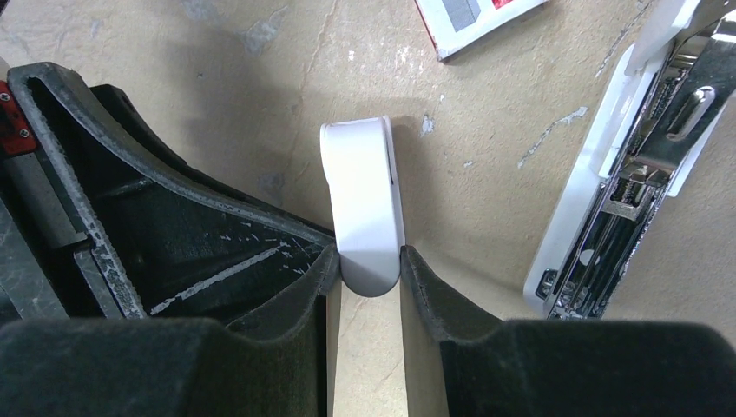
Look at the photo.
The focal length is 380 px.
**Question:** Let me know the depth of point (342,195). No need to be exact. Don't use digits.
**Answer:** Five inches

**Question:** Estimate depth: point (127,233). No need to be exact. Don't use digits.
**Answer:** Five inches

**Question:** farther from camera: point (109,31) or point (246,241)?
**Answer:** Point (109,31)

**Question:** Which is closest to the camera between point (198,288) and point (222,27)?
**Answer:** Point (198,288)

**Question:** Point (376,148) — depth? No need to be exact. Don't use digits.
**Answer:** Five inches

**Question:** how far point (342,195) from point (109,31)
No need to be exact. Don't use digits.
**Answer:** Seven inches

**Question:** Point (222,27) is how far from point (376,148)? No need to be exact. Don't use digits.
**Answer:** Four inches

